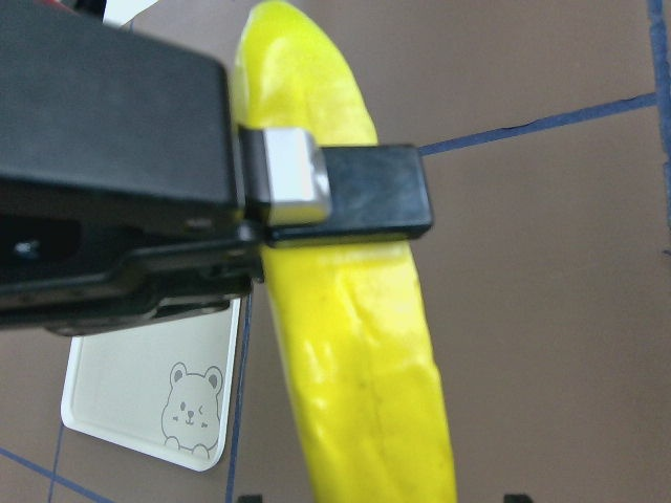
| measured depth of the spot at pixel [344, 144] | 0.128 meters |
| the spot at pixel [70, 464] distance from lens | 0.706 meters |
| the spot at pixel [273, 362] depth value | 0.505 meters |
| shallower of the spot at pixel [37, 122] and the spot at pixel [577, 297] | the spot at pixel [37, 122] |
